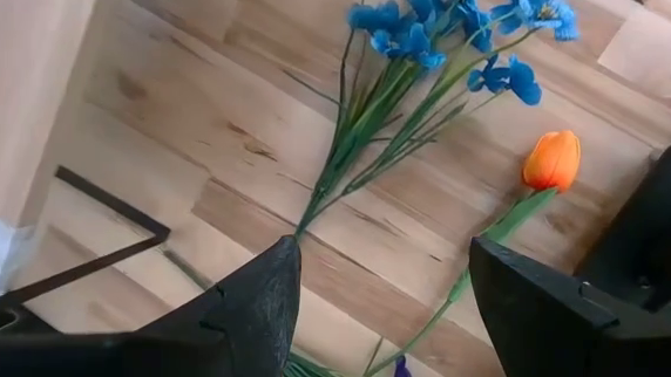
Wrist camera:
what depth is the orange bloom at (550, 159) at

It's roughly 24.2 cm from the lens.

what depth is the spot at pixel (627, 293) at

It's roughly 24.6 cm from the lens.

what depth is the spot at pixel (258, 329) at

It's roughly 7.2 cm from the lens.

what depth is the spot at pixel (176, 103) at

It's roughly 32.9 cm from the lens.

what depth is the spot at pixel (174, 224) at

It's roughly 34.5 cm from the lens.

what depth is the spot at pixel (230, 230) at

It's roughly 33.4 cm from the lens.

